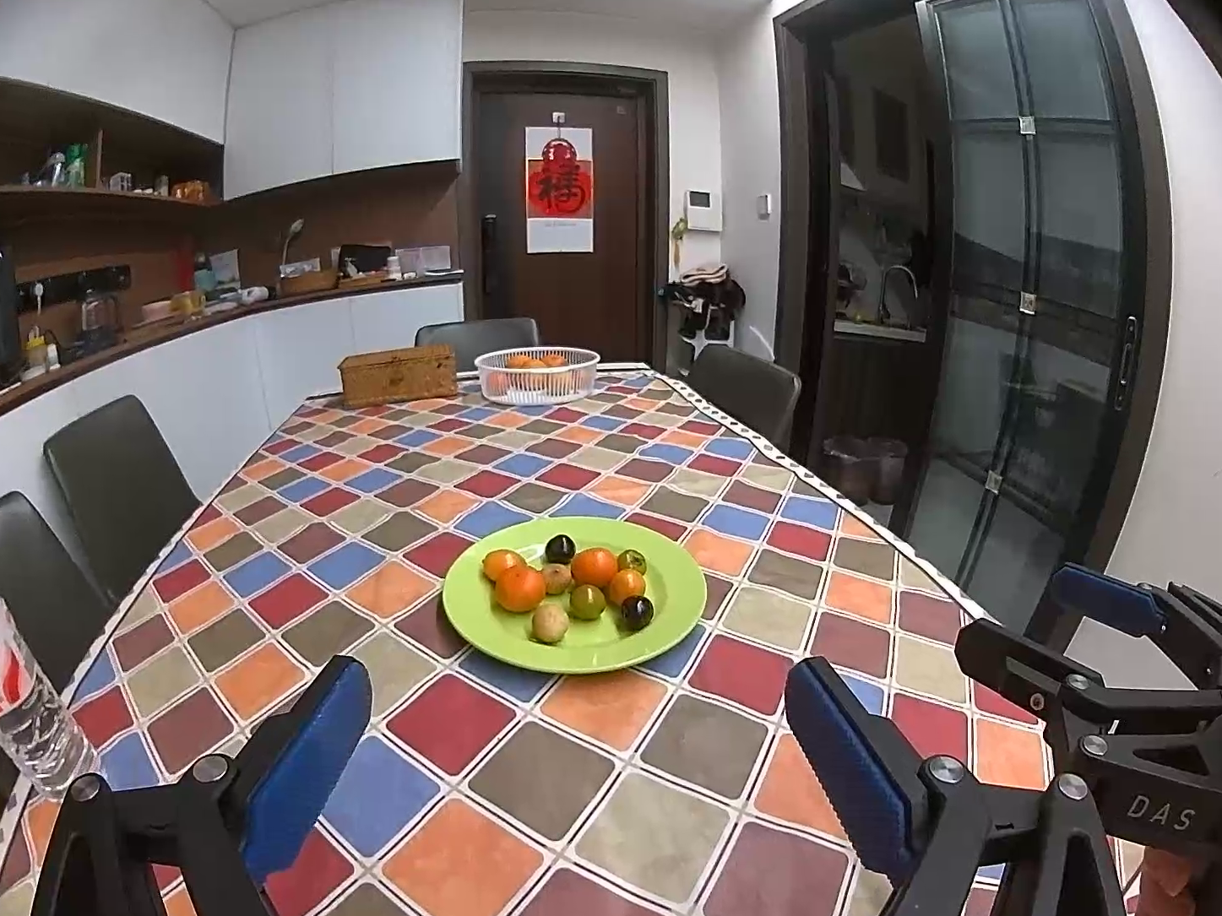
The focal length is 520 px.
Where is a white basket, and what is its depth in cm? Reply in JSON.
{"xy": [538, 374], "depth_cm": 96.4}
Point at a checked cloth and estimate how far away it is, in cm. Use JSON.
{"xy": [610, 794], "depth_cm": 26.9}
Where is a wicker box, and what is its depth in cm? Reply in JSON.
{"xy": [396, 374], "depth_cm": 102.0}
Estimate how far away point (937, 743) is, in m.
0.273
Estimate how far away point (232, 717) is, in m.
0.300
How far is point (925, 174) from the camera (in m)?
1.904
